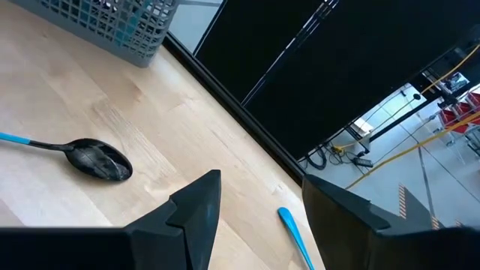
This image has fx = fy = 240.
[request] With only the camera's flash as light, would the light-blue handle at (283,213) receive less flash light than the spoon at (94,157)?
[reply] yes
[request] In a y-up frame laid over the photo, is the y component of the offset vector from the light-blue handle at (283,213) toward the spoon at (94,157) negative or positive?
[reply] positive
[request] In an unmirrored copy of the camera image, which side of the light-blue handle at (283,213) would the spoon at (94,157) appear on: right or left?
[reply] left
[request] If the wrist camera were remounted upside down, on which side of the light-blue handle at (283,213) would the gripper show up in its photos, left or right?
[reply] right
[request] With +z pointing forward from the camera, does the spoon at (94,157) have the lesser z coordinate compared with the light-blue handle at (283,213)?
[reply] yes
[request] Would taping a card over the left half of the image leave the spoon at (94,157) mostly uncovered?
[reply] no
